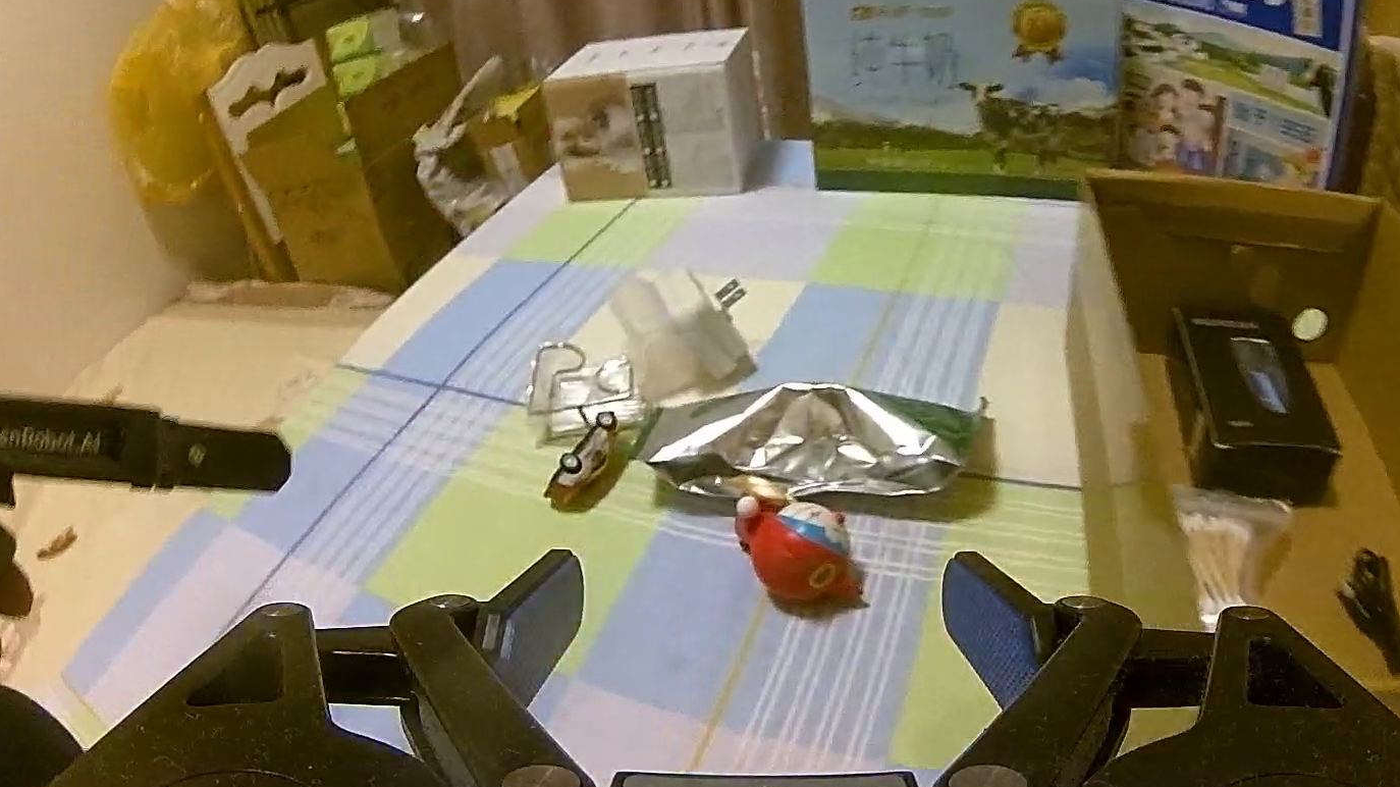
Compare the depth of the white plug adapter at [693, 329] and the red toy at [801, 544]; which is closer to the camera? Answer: The red toy
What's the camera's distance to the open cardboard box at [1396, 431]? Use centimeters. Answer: 34 cm
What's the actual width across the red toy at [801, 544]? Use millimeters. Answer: 48 mm
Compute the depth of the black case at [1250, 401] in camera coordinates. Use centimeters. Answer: 35 cm
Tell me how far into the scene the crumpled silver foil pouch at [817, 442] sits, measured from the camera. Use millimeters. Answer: 398 mm
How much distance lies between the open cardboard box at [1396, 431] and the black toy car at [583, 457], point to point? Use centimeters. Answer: 48 cm
